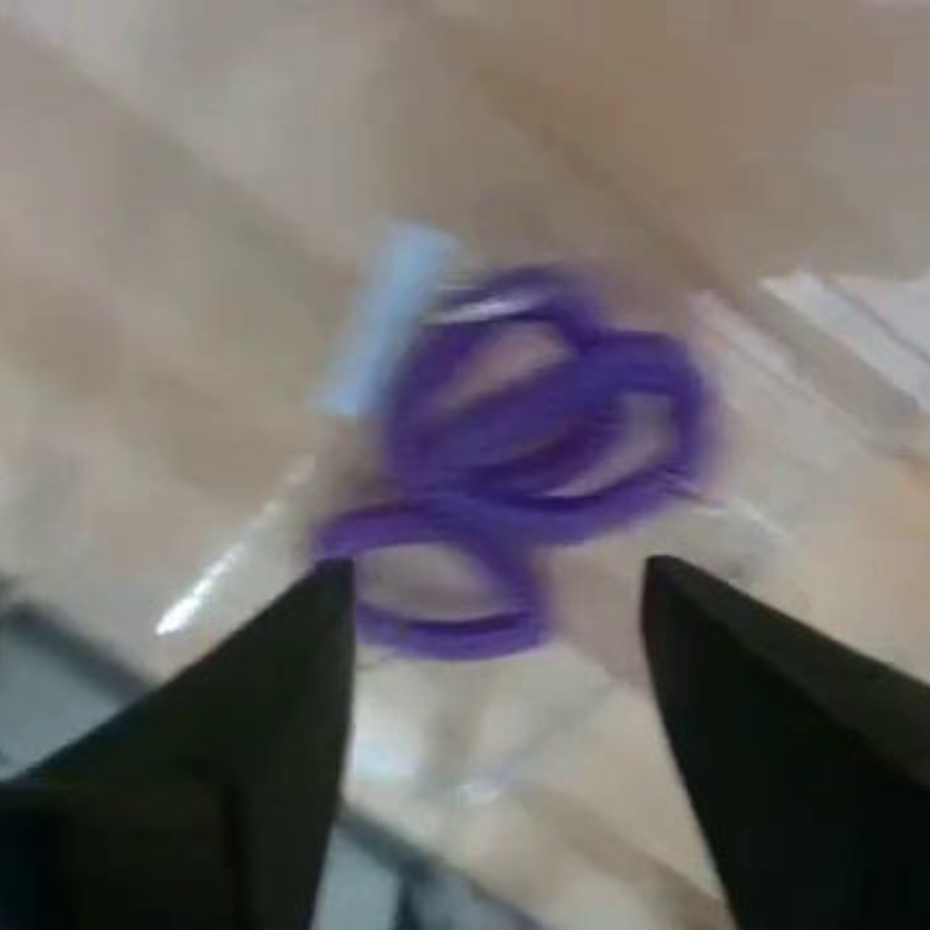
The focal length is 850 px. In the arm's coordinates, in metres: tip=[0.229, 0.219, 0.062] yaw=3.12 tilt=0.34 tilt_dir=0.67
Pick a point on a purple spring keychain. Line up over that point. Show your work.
Purple spring keychain: pixel (481, 505)
Where the gripper would land: (572, 395)
Gap right in the picture ≈ -0.014 m
Gap up in the picture ≈ -0.023 m
Picture right, in the arm's axes = (cos(yaw), sin(yaw)) = (cos(3.12), sin(3.12)) = (-1.000, 0.022)
Picture up, in the arm's axes = (-sin(yaw), cos(yaw)) = (-0.022, -1.000)
Move = gap right * picture right + gap up * picture up = -0.014 * (-1.000, 0.022) + (-0.023) * (-0.022, -1.000) = (0.015, 0.023) m
Goal = tip + move = (0.229, 0.219) + (0.015, 0.023) = (0.244, 0.242) m
Length of the move = sqrt(0.015^2 + 0.023^2) = 0.027 m
Lined up before moving (within 0.02 m)? 0.027 >= 0.02, so no
